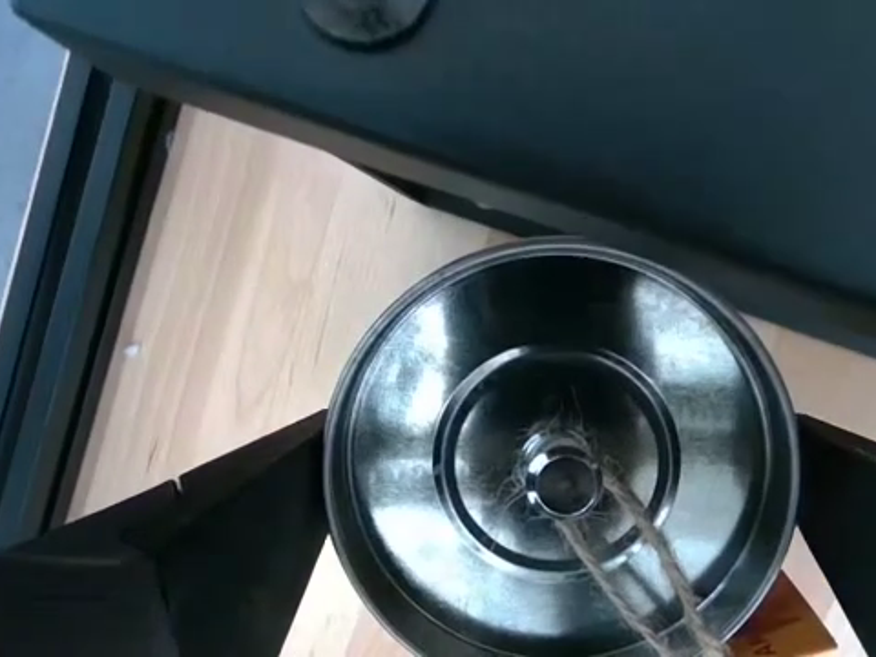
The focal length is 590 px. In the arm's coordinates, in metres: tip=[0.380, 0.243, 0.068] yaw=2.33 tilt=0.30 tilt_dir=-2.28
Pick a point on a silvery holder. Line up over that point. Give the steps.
Silvery holder: pixel (559, 453)
Going straight down, the gripper lands at: (559, 437)
Error right in the picture ≈ -0.002 m
Error up in the picture ≈ 0.002 m
Picture right, in the arm's axes = (cos(yaw), sin(yaw)) = (cos(2.33), sin(2.33)) = (-0.688, 0.725)
Picture up, in the arm's axes = (-sin(yaw), cos(yaw)) = (-0.725, -0.688)
Move = error right × picture right + error up × picture up = -0.002 × (-0.688, 0.725) + 0.002 × (-0.725, -0.688) = (0.000, -0.003) m
Goal = tip + move = (0.380, 0.243) + (0.000, -0.003) = (0.380, 0.240) m
Distance to move = √(0.000² + (-0.003)²) = 0.003 m
Lined up to begin with (within 0.02 m)? 0.003 < 0.02, so yes
